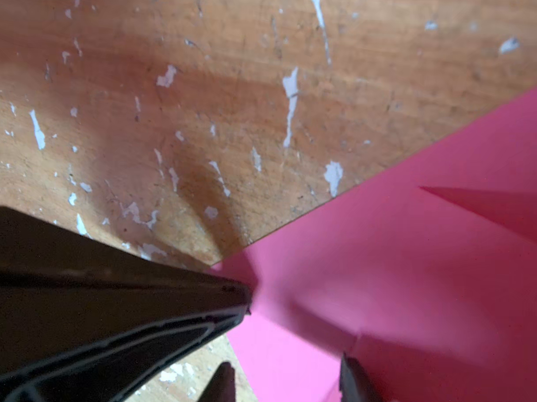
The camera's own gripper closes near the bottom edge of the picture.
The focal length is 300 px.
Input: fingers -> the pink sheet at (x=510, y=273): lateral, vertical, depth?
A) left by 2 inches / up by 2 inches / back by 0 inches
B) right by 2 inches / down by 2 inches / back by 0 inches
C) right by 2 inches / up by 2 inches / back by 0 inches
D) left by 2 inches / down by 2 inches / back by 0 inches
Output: C
